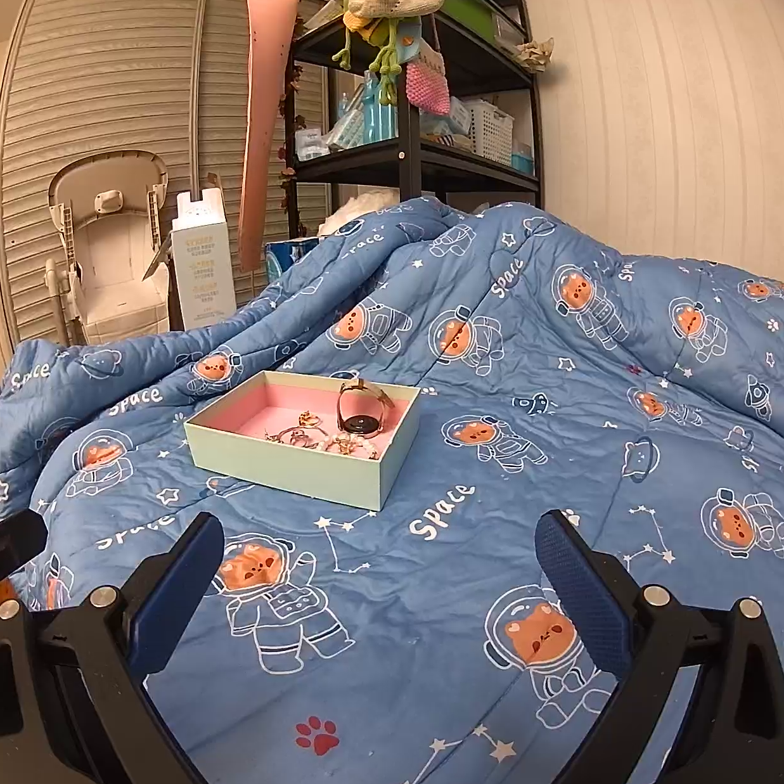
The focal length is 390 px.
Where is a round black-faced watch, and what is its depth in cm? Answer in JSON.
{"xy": [362, 425], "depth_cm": 42.4}
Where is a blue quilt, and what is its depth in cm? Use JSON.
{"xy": [696, 411], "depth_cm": 40.3}
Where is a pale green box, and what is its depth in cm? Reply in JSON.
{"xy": [348, 480], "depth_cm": 30.2}
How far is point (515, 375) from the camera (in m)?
0.501
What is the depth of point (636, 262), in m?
0.512
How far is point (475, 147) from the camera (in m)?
0.952
